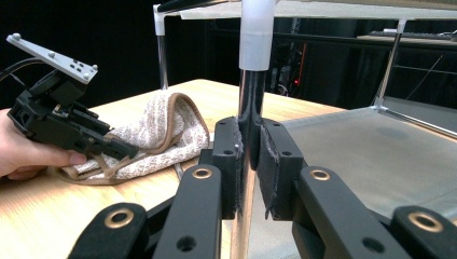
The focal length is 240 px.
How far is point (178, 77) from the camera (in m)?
1.55
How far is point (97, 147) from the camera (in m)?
0.28
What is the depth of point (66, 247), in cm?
21.0
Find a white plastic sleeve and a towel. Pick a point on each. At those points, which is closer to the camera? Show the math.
White plastic sleeve: at (257, 35), depth: about 8.3 cm
Towel: at (156, 138), depth: about 32.5 cm
Compare the depths: 8.3 < 32.5
Answer: white plastic sleeve
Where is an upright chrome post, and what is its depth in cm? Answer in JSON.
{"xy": [248, 116], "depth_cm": 9.4}
